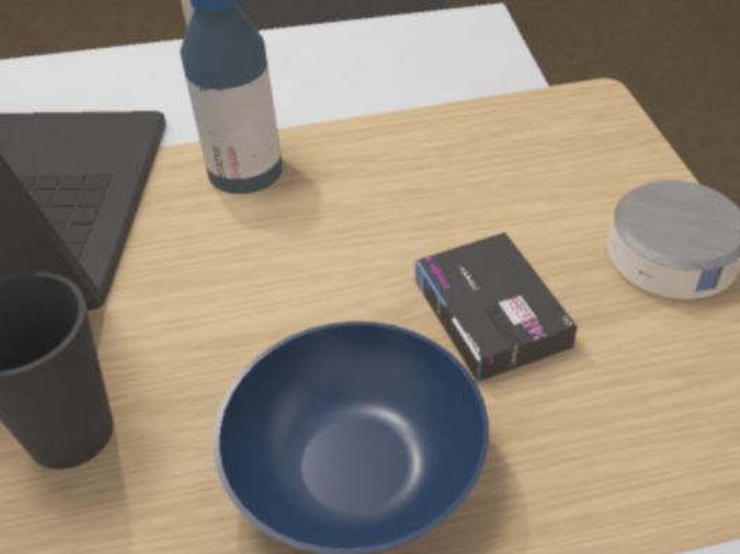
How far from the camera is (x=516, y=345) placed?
49.5cm

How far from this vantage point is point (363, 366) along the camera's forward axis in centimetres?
49.3

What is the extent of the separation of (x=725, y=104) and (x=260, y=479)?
1927mm

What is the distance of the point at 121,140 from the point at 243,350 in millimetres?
235

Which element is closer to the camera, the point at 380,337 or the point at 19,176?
the point at 380,337

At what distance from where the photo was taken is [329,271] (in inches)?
22.61

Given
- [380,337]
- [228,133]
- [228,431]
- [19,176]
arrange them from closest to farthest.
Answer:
[228,431] → [380,337] → [228,133] → [19,176]

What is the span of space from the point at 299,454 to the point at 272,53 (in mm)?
427

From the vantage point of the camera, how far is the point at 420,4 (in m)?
1.532

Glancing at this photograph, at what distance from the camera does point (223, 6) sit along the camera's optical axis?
54.3cm

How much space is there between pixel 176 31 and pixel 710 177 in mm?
1483

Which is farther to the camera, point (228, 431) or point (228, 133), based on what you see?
point (228, 133)

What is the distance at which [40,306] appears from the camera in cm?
45.9

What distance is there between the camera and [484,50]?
76.0cm

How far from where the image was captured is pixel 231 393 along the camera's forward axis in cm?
45.7

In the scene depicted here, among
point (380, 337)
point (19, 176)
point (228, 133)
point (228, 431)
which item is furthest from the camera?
point (19, 176)

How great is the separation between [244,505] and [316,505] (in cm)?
4.8

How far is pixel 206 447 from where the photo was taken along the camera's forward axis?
48.2 centimetres

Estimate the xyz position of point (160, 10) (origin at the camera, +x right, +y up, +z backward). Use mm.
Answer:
(-612, 780, -2500)

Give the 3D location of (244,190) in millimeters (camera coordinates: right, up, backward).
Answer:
(-93, 64, -632)

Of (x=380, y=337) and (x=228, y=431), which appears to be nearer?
(x=228, y=431)

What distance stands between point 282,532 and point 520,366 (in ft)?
0.580

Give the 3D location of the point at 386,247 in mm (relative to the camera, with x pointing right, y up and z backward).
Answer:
(11, 20, -588)
